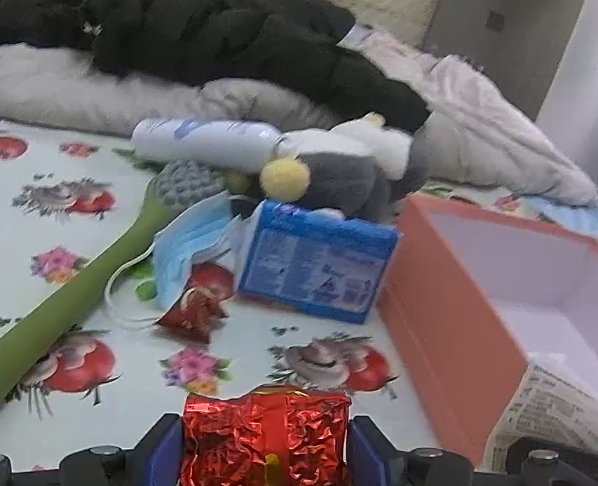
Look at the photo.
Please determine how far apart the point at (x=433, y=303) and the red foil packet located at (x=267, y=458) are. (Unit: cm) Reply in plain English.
The straight-line distance between the point at (x=433, y=303) and the red foil packet located at (x=267, y=458) is 35.8 centimetres.
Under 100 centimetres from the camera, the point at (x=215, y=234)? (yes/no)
Yes.
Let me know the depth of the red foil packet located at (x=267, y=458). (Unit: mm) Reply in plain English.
Seen from the camera, the red foil packet located at (x=267, y=458) lies at a depth of 129 millimetres.
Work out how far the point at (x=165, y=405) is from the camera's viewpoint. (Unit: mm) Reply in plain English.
The z-distance from the camera to the point at (x=165, y=405) is 372 millimetres.
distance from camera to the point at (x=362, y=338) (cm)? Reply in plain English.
The point at (x=362, y=338) sits 50.9 centimetres from the camera.
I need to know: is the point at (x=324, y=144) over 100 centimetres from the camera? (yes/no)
No.
